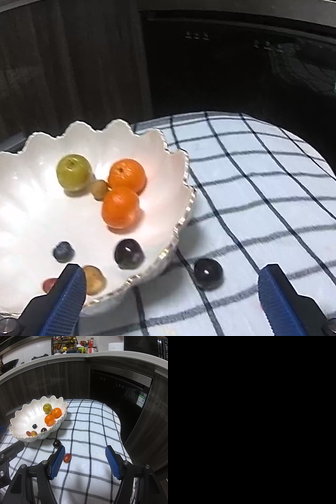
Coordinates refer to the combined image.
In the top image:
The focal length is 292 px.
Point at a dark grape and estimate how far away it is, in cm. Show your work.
Pixel: (129, 252)
Edges: (115, 261), (141, 248)
Size in the image = sqrt((141 - 115)^2 + (261 - 248)^2) = 29 px
True size: about 2.8 cm
Distance = focal length * true size / size in the image = 292 * 2.8 / 29 = 28.2 cm
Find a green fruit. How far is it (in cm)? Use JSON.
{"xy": [73, 171], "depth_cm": 34.4}
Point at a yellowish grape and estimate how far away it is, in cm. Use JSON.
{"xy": [93, 278], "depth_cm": 24.2}
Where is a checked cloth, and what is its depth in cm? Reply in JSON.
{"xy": [270, 202], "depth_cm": 33.0}
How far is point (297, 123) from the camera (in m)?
0.579
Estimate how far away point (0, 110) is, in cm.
59.4
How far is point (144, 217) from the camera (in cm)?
32.5
